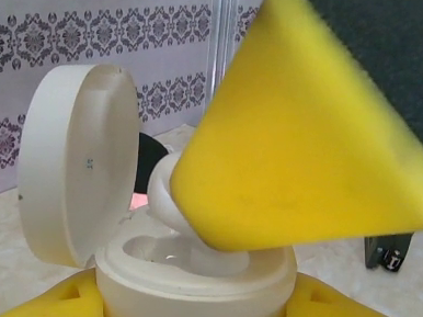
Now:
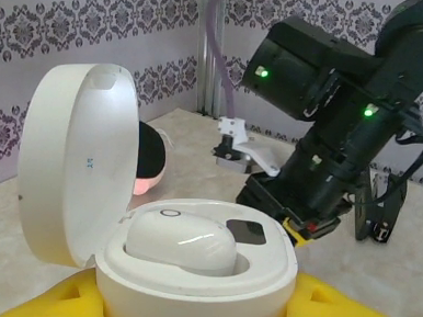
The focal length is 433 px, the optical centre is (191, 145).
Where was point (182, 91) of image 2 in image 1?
[189, 107]
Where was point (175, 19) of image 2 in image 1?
[186, 34]
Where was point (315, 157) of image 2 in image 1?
moved
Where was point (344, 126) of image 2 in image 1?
moved
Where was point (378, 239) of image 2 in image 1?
[389, 268]
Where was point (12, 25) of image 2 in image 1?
[23, 33]
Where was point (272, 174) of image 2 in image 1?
moved
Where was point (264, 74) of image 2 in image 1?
moved
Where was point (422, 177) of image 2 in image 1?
out of view
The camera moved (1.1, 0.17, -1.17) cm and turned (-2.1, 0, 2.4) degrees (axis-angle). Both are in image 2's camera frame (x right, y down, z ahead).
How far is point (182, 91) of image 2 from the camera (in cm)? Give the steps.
Match in image 1: (189, 107)
Lens distortion: small
Corrected for the turn = (189, 107) rotated by (2.1, 0, -2.4) degrees = (187, 91)
Disparity in x = 187 - 182 = 5 px, too small to triangulate
Depth by eye ≈ 89.3 cm
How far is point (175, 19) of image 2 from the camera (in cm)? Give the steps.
Match in image 1: (186, 34)
Lens distortion: small
Corrected for the turn = (186, 34) rotated by (2.1, 0, -2.4) degrees = (181, 17)
Disparity in x = 181 - 175 = 6 px, too small to triangulate
Depth by eye ≈ 81.4 cm
